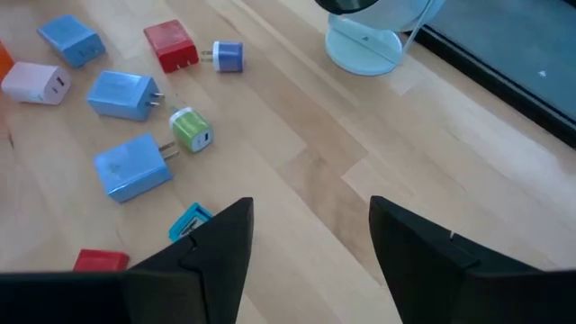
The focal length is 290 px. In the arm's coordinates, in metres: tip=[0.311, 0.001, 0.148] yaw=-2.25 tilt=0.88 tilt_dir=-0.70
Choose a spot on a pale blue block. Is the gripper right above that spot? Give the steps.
Pale blue block: pixel (121, 97)
Where the gripper would land: (293, 275)
Error right in the image ≈ -0.181 m
Error up in the image ≈ 0.168 m
Image right, in the arm's axes = (cos(yaw), sin(yaw)) = (cos(-2.25), sin(-2.25)) = (-0.628, -0.778)
Image up, in the arm's axes = (-sin(yaw), cos(yaw)) = (0.778, -0.628)
Move = error right × image right + error up × image up = -0.181 × (-0.628, -0.778) + 0.168 × (0.778, -0.628) = (0.244, 0.035) m
Target = tip + move = (0.311, 0.001) + (0.244, 0.035) = (0.555, 0.036) m
Length of the move = √(0.244² + 0.035²) = 0.246 m
Lined up (within 0.02 m)? 0.246 ≥ 0.02, so no
